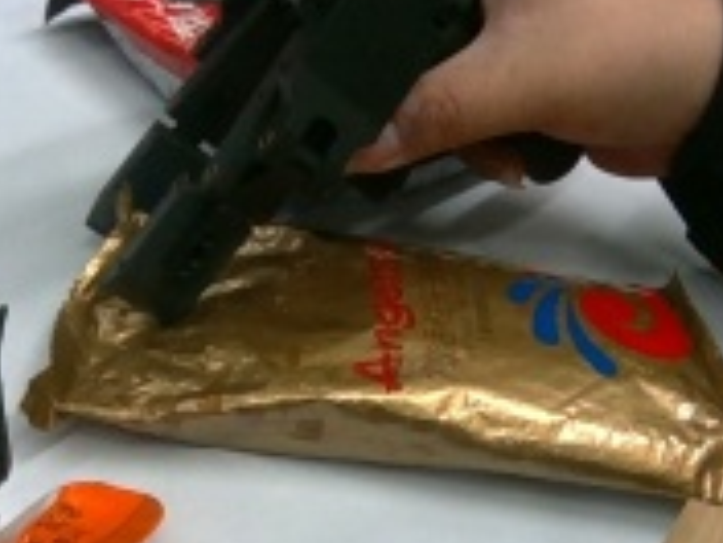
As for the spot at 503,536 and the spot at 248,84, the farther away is the spot at 248,84.
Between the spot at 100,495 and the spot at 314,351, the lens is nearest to the spot at 100,495.
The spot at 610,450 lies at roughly 225 mm from the camera.
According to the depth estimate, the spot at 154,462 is 223 mm from the camera.
